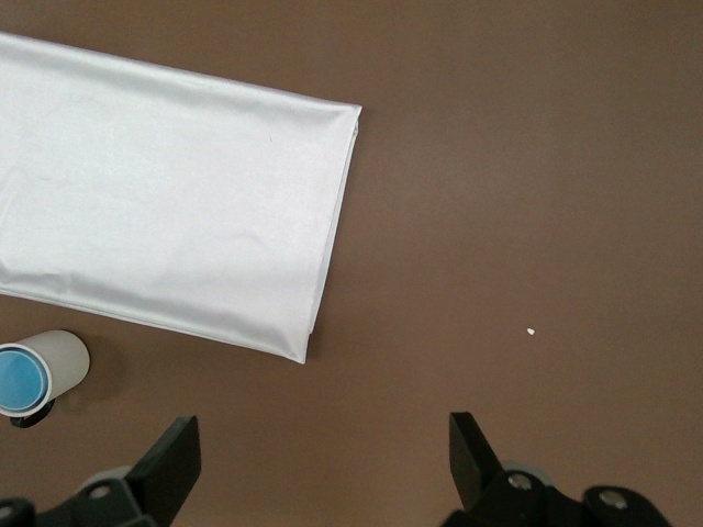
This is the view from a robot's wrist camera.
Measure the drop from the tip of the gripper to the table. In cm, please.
Roughly 41.9 cm.
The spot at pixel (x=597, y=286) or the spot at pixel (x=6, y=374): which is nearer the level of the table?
The spot at pixel (x=597, y=286).
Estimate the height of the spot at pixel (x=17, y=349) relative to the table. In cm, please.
Roughly 8.8 cm.
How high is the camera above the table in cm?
Roughly 57.6 cm.
